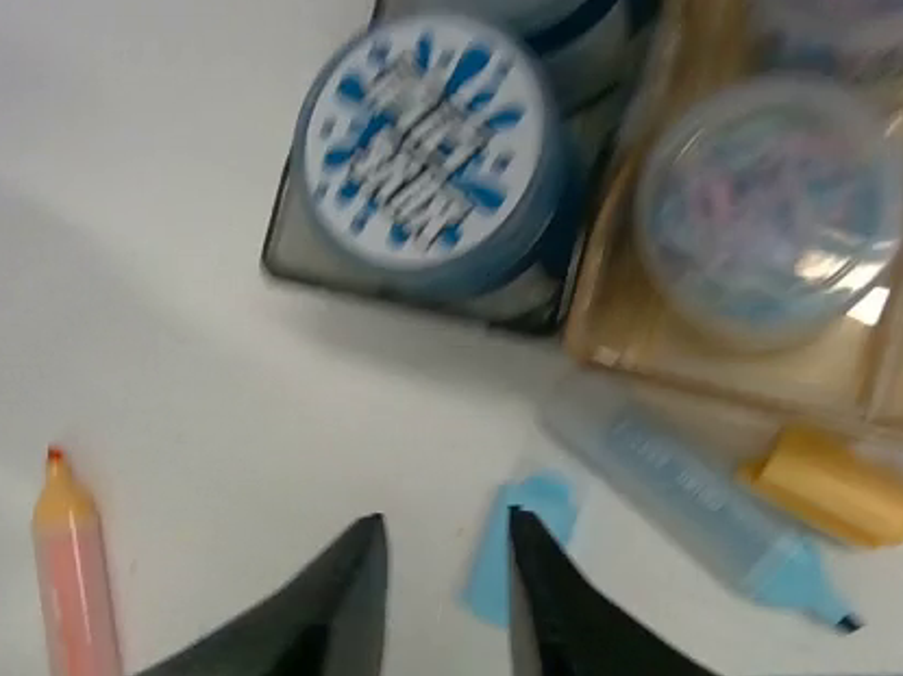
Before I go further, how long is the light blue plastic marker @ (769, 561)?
It measures roughly 10.3 centimeters.
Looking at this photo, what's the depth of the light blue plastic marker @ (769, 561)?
Its depth is about 22.8 centimeters.
